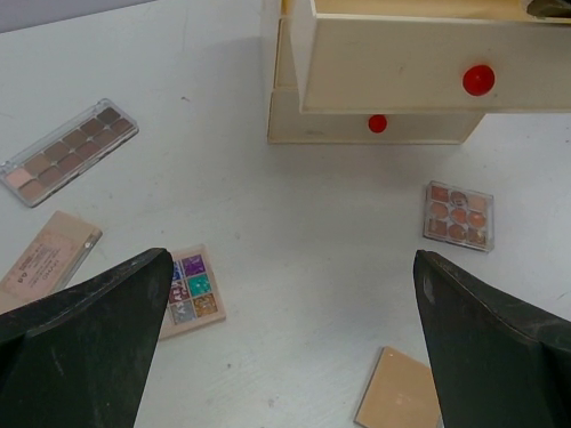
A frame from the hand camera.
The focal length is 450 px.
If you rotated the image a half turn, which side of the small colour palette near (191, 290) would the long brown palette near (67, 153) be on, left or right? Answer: right
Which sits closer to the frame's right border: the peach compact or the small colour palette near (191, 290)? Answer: the peach compact
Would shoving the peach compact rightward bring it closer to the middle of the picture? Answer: no
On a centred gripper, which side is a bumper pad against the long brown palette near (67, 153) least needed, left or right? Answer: right
